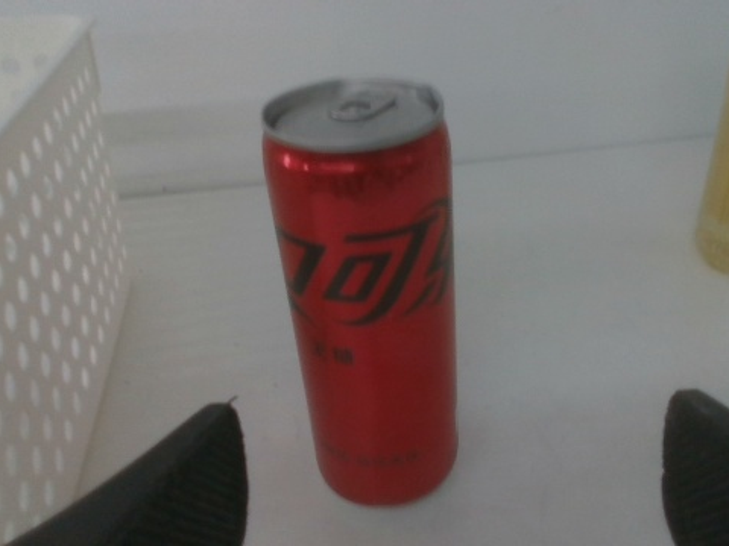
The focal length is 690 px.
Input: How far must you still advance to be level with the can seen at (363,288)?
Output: ~77 mm.
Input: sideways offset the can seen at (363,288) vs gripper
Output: Left by 23 mm.
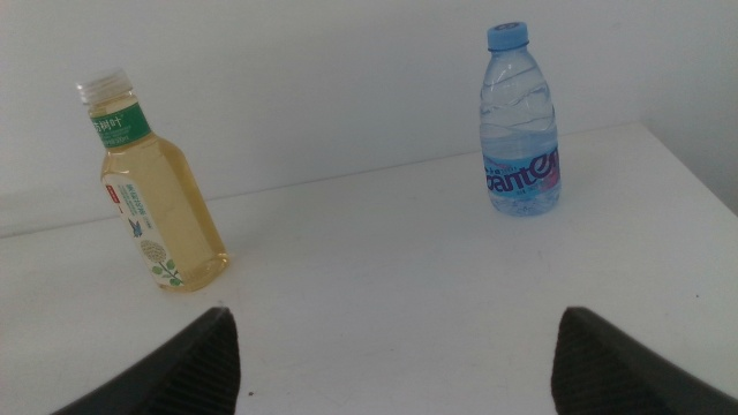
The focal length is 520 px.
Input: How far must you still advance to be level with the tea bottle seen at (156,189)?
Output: ~320 mm.
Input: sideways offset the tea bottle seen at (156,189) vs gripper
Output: Left by 188 mm.
